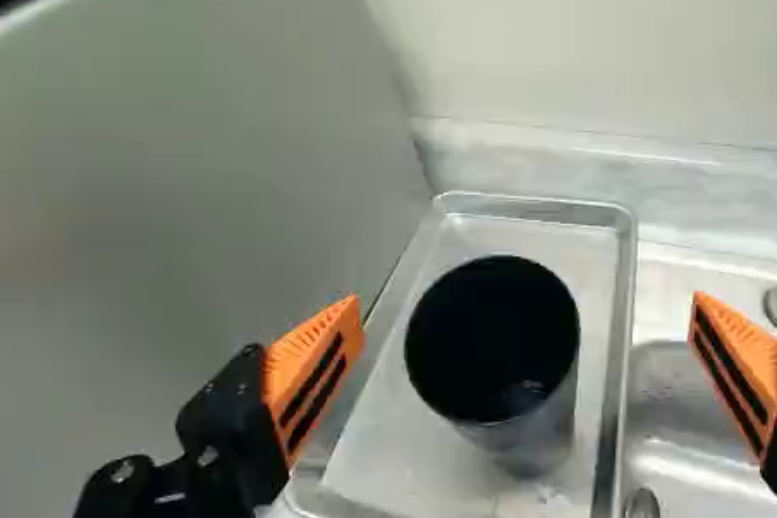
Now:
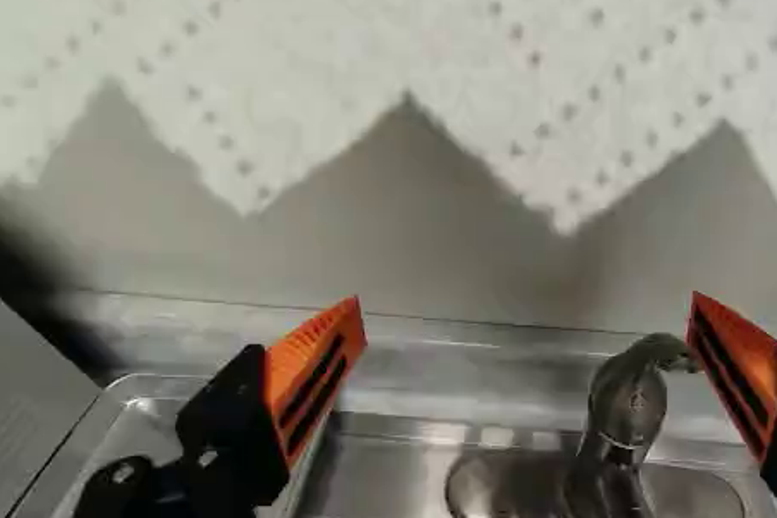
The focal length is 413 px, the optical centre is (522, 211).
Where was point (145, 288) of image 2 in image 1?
[472, 112]
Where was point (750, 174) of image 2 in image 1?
out of view
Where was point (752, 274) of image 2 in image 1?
out of view
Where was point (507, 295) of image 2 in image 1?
out of view
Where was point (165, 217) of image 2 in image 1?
[527, 26]
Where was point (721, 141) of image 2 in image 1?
out of view
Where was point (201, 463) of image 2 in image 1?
on the gripper
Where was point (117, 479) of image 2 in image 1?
on the gripper
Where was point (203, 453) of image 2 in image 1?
on the gripper
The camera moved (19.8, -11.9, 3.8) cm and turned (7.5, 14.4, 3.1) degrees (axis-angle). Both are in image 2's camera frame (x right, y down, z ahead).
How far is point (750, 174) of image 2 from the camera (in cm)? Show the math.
Match in image 1: out of view, so can't triangulate
Depth ~ 27.7 cm
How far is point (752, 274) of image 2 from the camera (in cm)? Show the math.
Match in image 1: out of view, so can't triangulate
Depth ~ 33.8 cm
